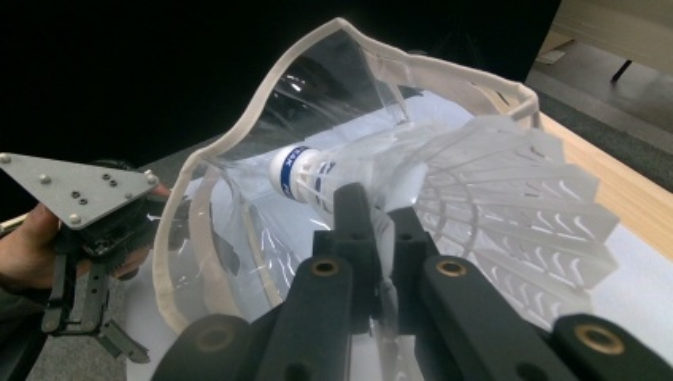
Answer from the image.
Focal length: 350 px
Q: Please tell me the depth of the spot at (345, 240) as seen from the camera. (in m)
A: 0.080
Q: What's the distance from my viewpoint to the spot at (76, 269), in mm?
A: 261
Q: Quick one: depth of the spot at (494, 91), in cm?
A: 22.2
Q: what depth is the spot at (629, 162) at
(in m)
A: 1.269
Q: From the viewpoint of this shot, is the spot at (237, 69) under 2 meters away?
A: Yep.
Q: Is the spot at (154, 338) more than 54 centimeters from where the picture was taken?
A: Nope.
